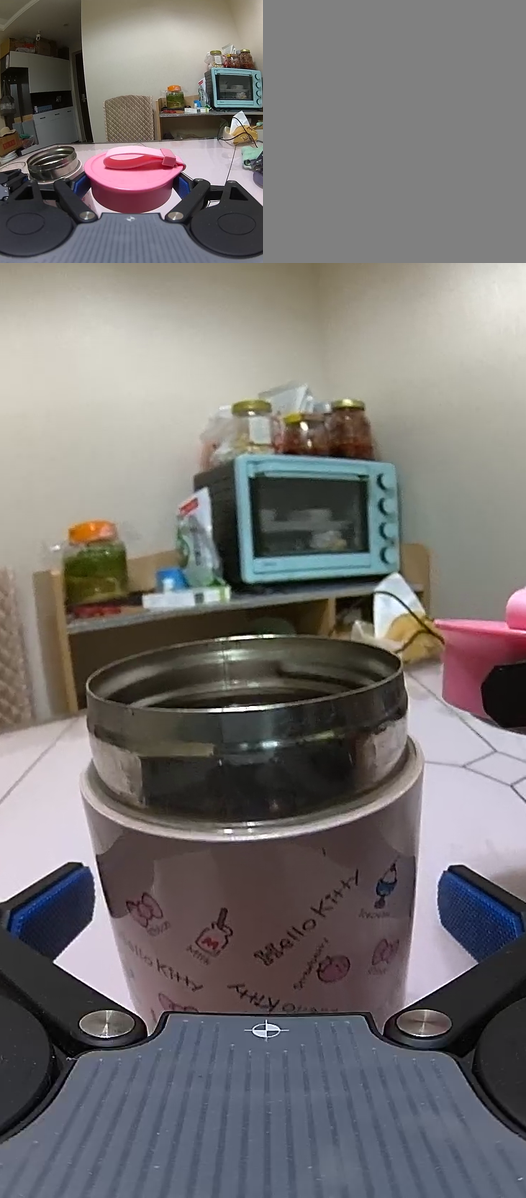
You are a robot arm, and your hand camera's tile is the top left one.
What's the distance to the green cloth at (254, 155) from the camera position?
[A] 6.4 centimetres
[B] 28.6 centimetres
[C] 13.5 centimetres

B

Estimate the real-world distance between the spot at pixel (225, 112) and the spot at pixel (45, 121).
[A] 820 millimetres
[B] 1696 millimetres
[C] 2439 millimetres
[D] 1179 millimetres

C

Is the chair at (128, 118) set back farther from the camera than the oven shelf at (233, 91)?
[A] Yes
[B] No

A

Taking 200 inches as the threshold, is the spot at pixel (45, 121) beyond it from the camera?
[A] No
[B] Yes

A

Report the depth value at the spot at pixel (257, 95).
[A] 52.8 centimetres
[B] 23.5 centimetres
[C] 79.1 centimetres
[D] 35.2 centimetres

C

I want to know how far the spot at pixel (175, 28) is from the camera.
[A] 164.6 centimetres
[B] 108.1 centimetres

B

